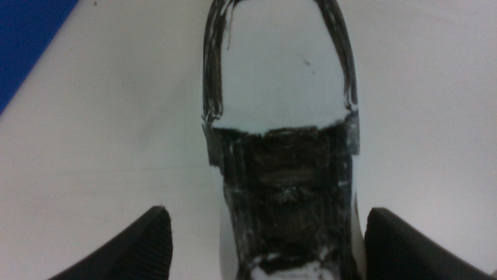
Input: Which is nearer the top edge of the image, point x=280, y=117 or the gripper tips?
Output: point x=280, y=117
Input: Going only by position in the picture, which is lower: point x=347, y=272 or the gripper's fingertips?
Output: point x=347, y=272
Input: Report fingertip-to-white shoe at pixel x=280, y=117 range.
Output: around 4.5 centimetres
